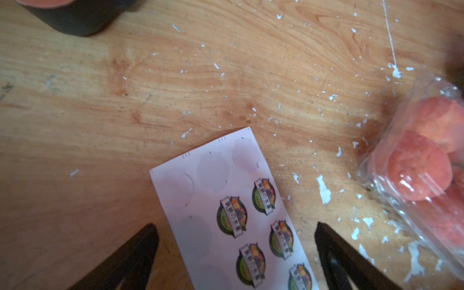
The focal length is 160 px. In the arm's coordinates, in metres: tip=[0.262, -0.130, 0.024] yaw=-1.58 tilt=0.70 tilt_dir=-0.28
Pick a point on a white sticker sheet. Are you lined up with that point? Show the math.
White sticker sheet: at (220, 191)
Going straight down, the gripper lands at: (231, 226)
Error right in the image ~ -0.007 m
Error up in the image ~ 0.021 m
Image right, in the arm's axes = (cos(yaw), sin(yaw)) = (cos(-1.58), sin(-1.58)) = (-0.009, -1.000)
Image up, in the arm's axes = (-sin(yaw), cos(yaw)) = (1.000, -0.009)
Move = error right * image right + error up * image up = -0.007 * (-0.009, -1.000) + 0.021 * (1.000, -0.009) = (0.021, 0.007) m
Goal = tip + move = (0.262, -0.130) + (0.021, 0.007) = (0.283, -0.123) m
Distance to move = sqrt(0.021**2 + 0.007**2) = 0.022 m
Lined up (within 0.02 m)? 0.022 >= 0.02, so no
